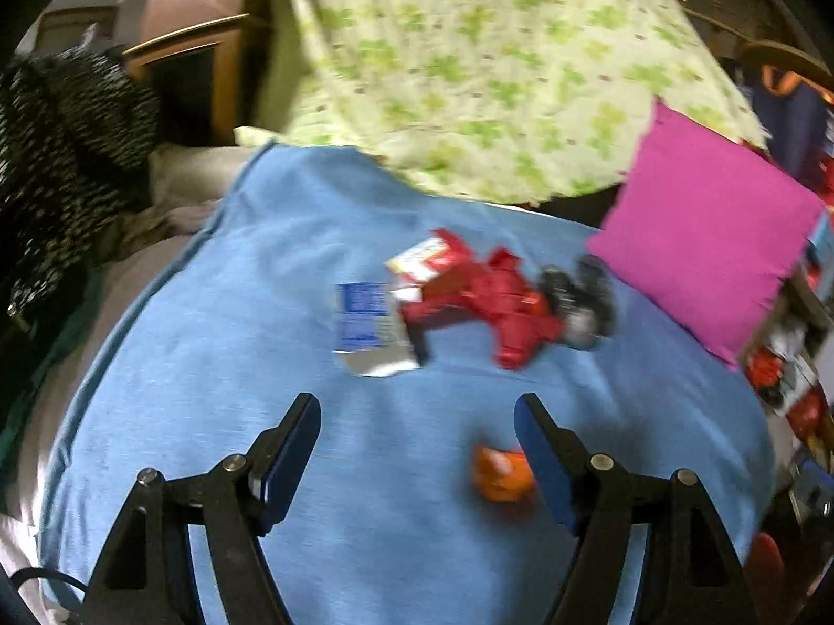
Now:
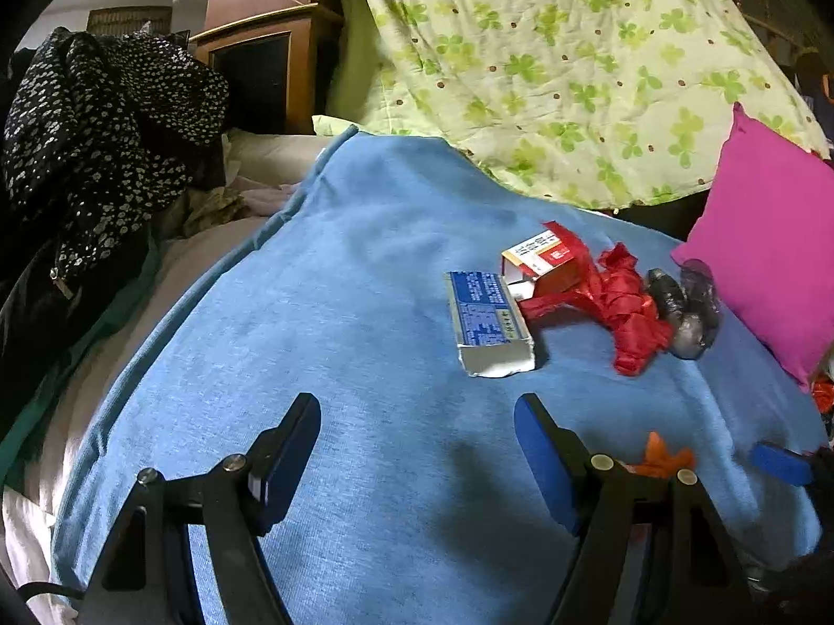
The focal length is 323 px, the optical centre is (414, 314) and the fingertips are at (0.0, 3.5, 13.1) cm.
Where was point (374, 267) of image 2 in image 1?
[280, 282]
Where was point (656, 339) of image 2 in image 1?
[538, 335]
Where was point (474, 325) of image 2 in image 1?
[352, 332]
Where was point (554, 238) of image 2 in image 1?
[442, 244]
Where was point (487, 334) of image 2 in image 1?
[363, 340]
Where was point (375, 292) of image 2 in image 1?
[279, 305]
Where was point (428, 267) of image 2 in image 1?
[327, 278]
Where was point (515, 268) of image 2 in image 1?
[397, 276]
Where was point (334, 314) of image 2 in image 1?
[244, 328]
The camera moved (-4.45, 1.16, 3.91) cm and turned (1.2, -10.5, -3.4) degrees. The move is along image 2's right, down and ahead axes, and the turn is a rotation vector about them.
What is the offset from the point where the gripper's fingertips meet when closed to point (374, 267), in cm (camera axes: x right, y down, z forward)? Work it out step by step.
In image 1: (280, 282)
Lens distortion: too large to triangulate
Estimated depth ≈ 32.9 cm
Right of the camera = (x - centre x) × depth / focal length = (374 - 414) × 32.9 / 323 = -4.1 cm
Down from the camera = (y - centre y) × depth / focal length = (267 - 314) × 32.9 / 323 = -4.8 cm
From the fingertips = (right, down, depth) - fingertips = (-4.1, -4.8, 32.9) - (0.0, 3.5, 13.1) = (-4.1, -8.3, 19.8) cm
Is that point where the fingertips would close? no
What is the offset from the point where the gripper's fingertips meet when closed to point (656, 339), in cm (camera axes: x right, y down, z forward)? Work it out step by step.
In image 1: (538, 335)
Lens distortion: too large to triangulate
Estimated depth ≈ 22.6 cm
Right of the camera ≈ 21.3 cm
Down from the camera ≈ 2.2 cm
From the fingertips = (right, down, depth) - fingertips = (21.3, 2.2, 22.6) - (0.0, 3.5, 13.1) = (21.3, -1.3, 9.5) cm
Is that point where the fingertips would close? no
